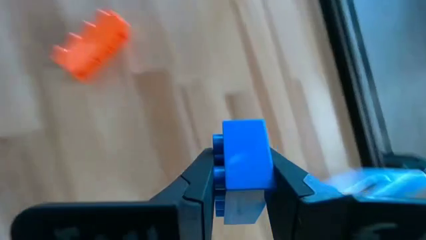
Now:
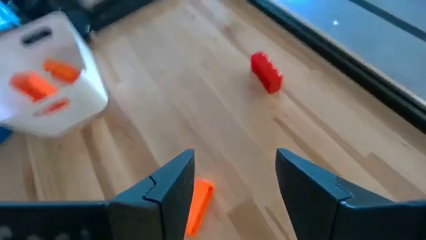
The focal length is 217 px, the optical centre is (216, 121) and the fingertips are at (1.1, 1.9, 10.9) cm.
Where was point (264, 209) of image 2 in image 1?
[180, 89]
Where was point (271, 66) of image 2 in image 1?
out of view
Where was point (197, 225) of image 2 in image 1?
[90, 69]
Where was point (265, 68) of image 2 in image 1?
out of view
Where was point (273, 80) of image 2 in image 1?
out of view
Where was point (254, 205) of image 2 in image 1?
[170, 79]
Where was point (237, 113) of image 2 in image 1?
out of view
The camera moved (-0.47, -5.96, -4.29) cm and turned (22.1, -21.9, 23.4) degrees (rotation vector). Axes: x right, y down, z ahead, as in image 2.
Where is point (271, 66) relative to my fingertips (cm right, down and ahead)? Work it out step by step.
In image 1: out of view, so can't triangulate
Depth by eye ≈ 34.4 cm
Right of the camera = (x − centre x) × depth ÷ focal length = (271 − 216) × 34.4 ÷ 217 = 8.7 cm
Down from the camera = (y − centre y) × depth ÷ focal length = (66 − 121) × 34.4 ÷ 217 = -8.7 cm
From the fingertips = (right, down, depth) − fingertips = (8.7, -8.7, 34.4) − (1.1, 1.9, 10.9) = (7.6, -10.6, 23.5) cm
If I closed now, would that point be between the fingertips? no
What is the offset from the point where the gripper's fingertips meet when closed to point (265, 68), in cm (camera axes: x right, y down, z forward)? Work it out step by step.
In image 1: out of view, so can't triangulate
Depth by eye ≈ 34.5 cm
Right of the camera = (x − centre x) × depth ÷ focal length = (265 − 216) × 34.5 ÷ 217 = 7.8 cm
Down from the camera = (y − centre y) × depth ÷ focal length = (68 − 121) × 34.5 ÷ 217 = -8.4 cm
From the fingertips = (right, down, depth) − fingertips = (7.8, -8.4, 34.5) − (1.1, 1.9, 10.9) = (6.7, -10.3, 23.6) cm
If I closed now, would that point be between the fingertips? no
